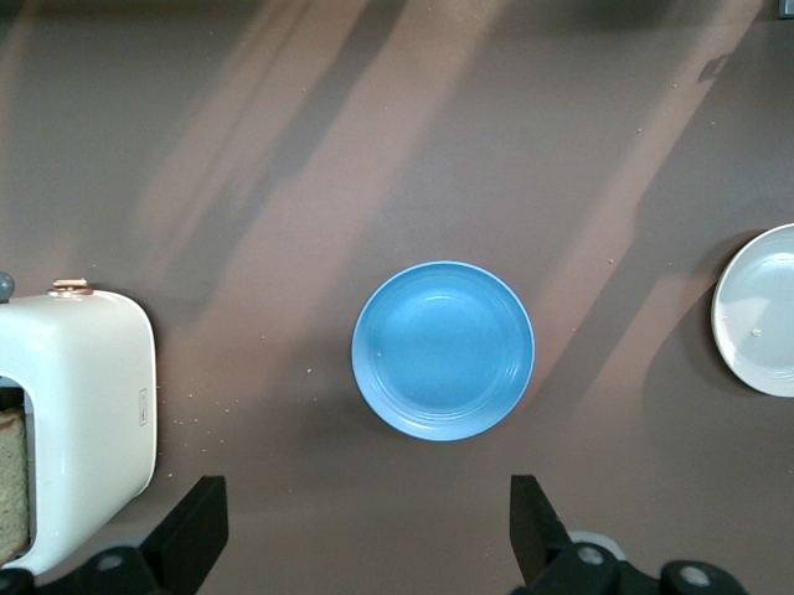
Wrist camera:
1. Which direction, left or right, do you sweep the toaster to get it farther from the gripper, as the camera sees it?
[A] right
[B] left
B
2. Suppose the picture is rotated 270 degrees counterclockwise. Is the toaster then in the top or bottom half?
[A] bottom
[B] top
B
